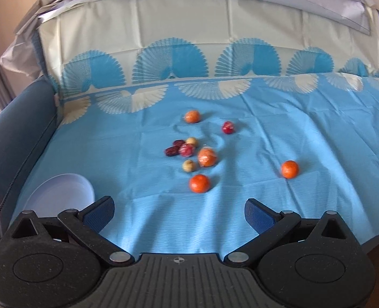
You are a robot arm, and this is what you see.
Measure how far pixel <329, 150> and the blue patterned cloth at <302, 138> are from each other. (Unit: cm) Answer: 7.9 cm
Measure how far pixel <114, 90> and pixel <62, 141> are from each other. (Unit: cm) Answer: 27.5 cm
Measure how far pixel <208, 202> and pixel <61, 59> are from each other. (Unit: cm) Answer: 72.0 cm
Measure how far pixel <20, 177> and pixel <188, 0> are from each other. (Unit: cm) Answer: 77.2 cm
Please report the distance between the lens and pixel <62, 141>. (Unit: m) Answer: 0.543 m
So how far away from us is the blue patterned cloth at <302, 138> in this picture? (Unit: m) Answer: 0.454 m
